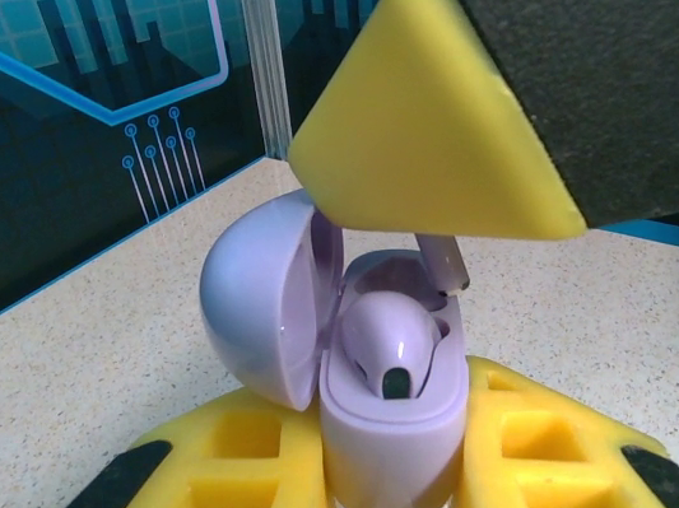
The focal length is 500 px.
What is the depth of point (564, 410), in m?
0.067
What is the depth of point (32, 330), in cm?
51.1
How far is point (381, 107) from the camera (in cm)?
5.8
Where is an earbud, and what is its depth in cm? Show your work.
Pixel: (391, 335)
Edge pixels: (369, 387), (403, 295)
Span in the image = √((403 − 369)² + (387 − 295)²) = 98 px
Physical span ≈ 1.2 cm
Depth = focal length × physical span ÷ span in the image = 500 × 1.2 ÷ 98 = 6.1 cm
